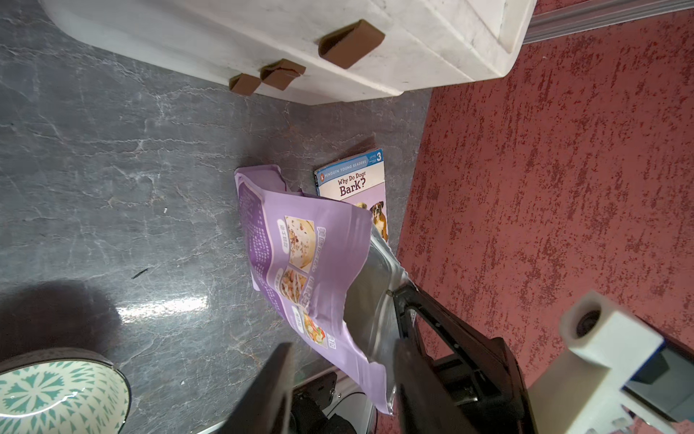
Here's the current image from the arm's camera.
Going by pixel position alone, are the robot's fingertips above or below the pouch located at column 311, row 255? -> below
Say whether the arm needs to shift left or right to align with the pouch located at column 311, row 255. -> left
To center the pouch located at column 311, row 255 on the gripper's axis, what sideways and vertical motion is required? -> left 2.5cm; down 2.1cm
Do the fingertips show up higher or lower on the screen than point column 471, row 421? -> higher
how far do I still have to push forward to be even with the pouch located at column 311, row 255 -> around 9.0cm
